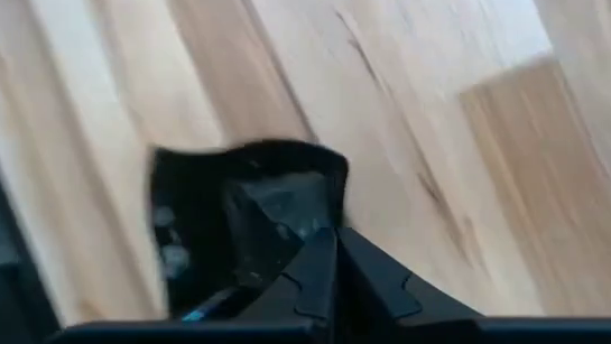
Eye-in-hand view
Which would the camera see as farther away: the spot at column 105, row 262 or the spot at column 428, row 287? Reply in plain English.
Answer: The spot at column 105, row 262, by depth.
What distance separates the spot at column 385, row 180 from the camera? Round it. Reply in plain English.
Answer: I'd estimate 15 centimeters.
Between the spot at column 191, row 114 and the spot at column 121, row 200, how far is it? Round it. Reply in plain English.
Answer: About 7 centimeters.
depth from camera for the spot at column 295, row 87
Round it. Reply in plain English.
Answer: Its depth is about 16 centimeters.
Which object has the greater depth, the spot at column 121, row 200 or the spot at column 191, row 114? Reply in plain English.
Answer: The spot at column 121, row 200 sits farther back.
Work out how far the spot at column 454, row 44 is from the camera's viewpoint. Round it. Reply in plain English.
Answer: It's about 13 centimeters away.
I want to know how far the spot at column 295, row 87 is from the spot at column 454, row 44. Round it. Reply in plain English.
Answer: It comes to 6 centimeters.
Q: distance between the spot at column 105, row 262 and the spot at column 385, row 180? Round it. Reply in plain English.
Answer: The distance is about 18 centimeters.
